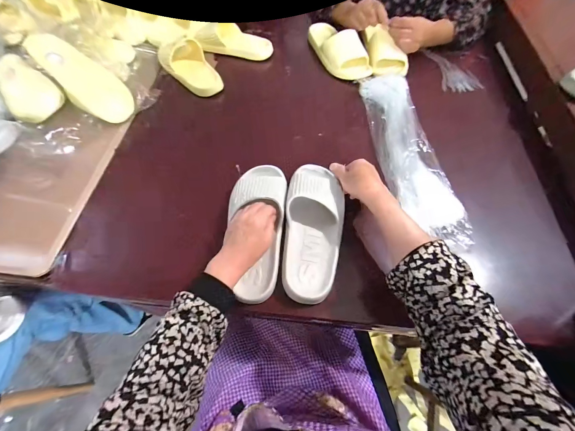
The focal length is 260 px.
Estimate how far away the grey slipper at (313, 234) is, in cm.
45.7
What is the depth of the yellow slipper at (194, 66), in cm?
69.5
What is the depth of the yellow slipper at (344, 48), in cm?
73.1
